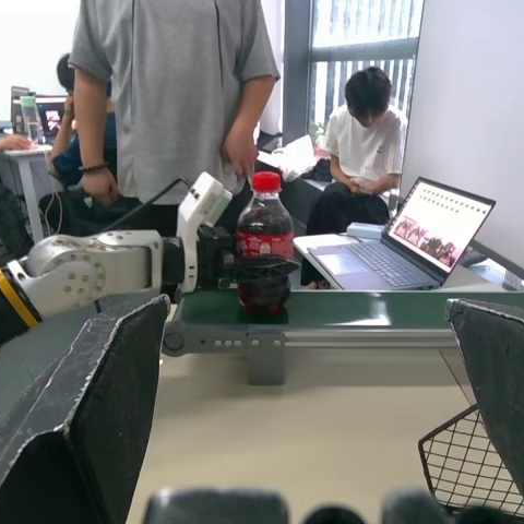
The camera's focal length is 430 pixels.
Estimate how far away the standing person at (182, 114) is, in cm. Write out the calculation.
Real span: about 44.1 cm
Edges: (75, 114), (261, 114)
Span in pixels = 261 - 75 = 186 px
Distance = focal length * real span / span in pixels = 430 * 44.1 / 186 = 102.0 cm
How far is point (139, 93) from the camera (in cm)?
97.2
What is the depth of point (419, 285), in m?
1.020
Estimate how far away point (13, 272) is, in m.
0.359
